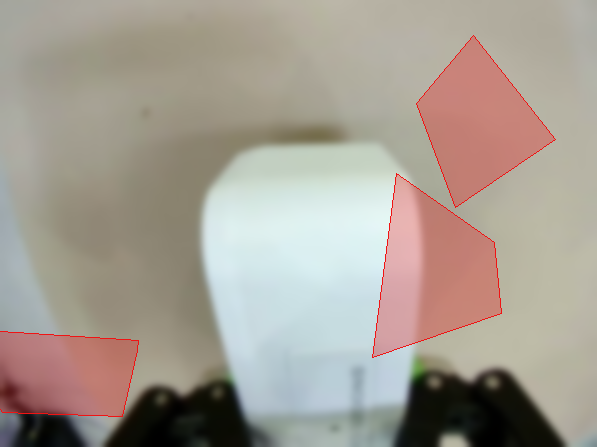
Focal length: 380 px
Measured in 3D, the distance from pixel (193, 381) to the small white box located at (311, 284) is 15.1 cm.
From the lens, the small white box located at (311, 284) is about 7.8 cm away.
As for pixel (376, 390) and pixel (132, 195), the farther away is pixel (132, 195).
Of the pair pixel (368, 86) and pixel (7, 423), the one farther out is pixel (7, 423).
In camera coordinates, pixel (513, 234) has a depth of 17.9 cm.
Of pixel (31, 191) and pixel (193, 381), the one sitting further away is pixel (193, 381).
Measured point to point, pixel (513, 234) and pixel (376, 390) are 13.6 cm apart.
